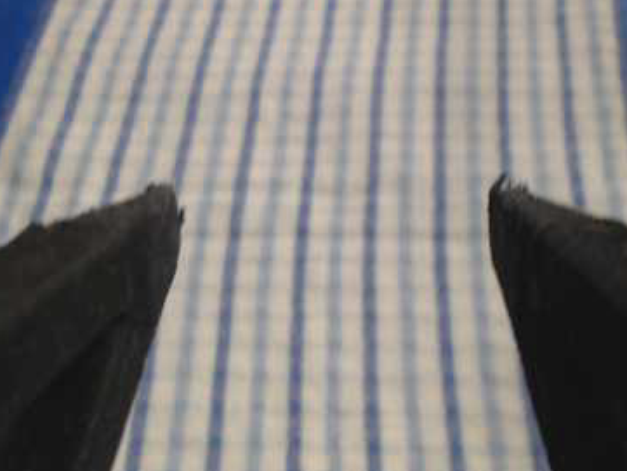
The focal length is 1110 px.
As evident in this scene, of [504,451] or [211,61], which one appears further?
[211,61]

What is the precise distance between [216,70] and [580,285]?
15.12 inches

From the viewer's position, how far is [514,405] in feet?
1.203

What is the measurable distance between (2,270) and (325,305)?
11.10 inches

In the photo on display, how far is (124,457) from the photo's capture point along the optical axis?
0.366 metres

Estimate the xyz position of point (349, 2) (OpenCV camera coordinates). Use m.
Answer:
(0.017, -0.109, 0.511)

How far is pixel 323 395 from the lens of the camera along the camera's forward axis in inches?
14.76

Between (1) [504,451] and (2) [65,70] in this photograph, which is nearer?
(1) [504,451]

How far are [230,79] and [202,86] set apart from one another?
1.3 centimetres

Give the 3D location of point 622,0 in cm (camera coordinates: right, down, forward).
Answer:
(14.1, -10.7, 49.8)

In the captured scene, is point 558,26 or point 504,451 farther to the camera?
point 558,26

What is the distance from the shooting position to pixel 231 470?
36.1 cm

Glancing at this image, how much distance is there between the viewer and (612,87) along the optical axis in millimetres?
461

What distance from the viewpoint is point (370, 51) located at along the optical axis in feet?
1.600

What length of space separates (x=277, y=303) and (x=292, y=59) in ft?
0.440

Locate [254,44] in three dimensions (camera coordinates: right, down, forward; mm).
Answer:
(-27, -86, 496)

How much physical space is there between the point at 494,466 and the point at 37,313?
266 millimetres

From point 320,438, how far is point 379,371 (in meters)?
0.032

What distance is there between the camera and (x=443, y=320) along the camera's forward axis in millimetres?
391

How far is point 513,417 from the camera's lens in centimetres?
36.4

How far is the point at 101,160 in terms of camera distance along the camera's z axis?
455mm
